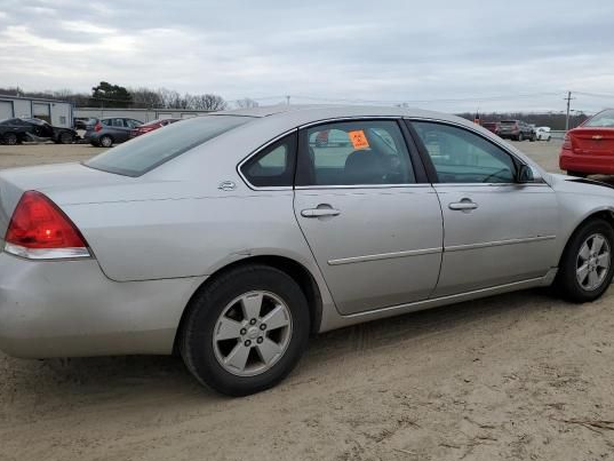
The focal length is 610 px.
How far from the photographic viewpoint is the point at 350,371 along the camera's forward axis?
360cm

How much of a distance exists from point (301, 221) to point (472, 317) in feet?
6.16

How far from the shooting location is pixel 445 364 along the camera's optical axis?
145 inches

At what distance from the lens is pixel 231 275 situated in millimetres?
3055

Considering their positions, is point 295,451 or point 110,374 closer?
point 295,451

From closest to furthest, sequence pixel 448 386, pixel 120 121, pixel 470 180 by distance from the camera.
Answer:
pixel 448 386 < pixel 470 180 < pixel 120 121

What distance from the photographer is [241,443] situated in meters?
2.82

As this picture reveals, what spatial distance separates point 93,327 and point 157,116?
225 feet

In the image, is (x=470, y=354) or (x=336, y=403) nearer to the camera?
(x=336, y=403)

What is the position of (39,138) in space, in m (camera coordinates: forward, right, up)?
(30.61, -13.26, 4.53)

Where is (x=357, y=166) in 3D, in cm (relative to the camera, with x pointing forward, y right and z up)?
(362, 30, 38)

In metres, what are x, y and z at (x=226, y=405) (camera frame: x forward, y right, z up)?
(3.17, -0.42, -0.91)

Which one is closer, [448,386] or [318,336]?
[448,386]

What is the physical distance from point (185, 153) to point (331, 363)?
152 centimetres

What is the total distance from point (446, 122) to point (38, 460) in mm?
3084

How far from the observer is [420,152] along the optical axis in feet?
12.8

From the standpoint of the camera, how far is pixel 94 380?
3480 millimetres

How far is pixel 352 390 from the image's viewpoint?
3.35 metres

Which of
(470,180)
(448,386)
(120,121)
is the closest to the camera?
(448,386)

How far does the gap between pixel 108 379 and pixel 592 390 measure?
270 cm

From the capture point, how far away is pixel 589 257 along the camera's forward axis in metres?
4.69

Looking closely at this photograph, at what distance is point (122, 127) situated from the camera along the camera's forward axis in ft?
91.7

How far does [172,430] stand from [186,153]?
1395 millimetres
